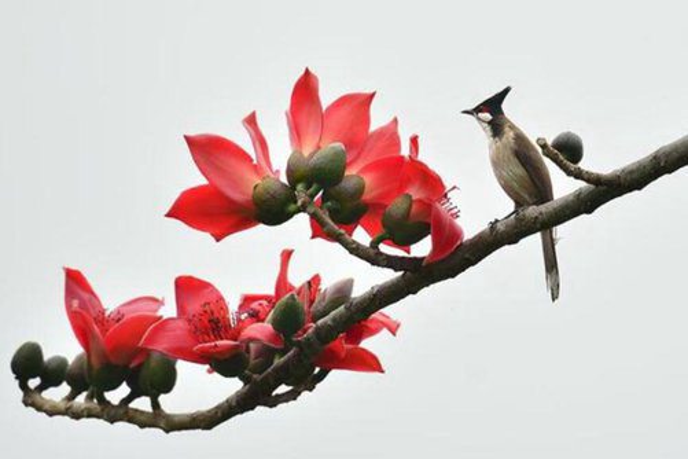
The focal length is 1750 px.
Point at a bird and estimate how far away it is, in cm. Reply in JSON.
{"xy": [519, 172], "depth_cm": 154.7}
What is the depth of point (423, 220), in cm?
89.6
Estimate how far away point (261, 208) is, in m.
0.920
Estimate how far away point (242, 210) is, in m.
0.929
